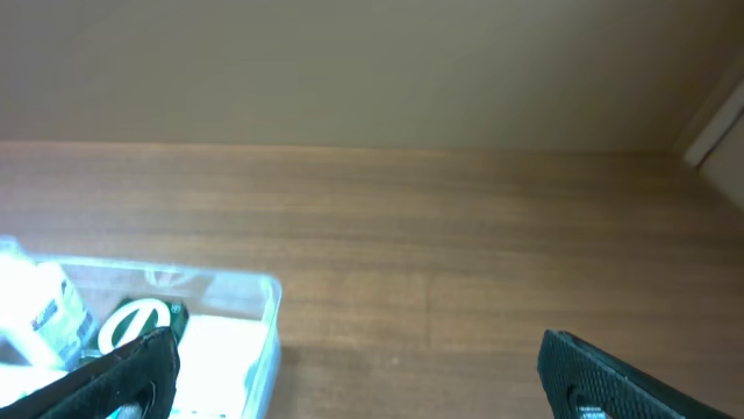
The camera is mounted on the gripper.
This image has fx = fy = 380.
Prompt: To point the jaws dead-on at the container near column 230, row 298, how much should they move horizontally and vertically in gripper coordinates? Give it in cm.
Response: left by 12.6, down by 14.5

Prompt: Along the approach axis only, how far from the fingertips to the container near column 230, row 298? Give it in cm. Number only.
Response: 20.3

